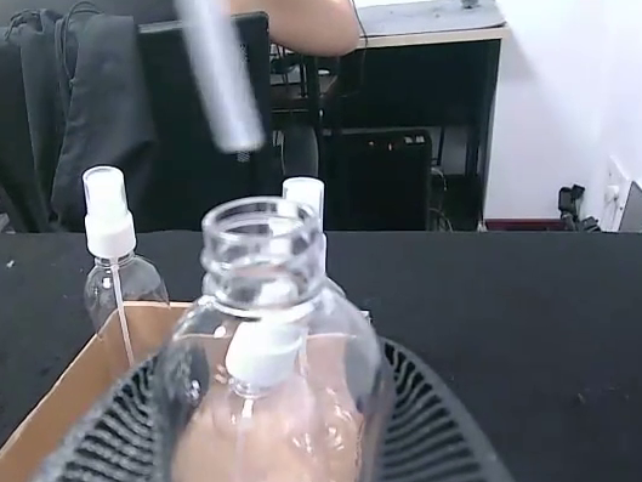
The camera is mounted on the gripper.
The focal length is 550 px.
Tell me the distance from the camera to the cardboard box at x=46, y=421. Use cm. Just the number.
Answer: 26.3
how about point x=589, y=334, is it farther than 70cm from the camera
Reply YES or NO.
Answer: NO.
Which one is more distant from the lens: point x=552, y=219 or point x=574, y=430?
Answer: point x=552, y=219
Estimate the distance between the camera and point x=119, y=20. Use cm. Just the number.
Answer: 61.3
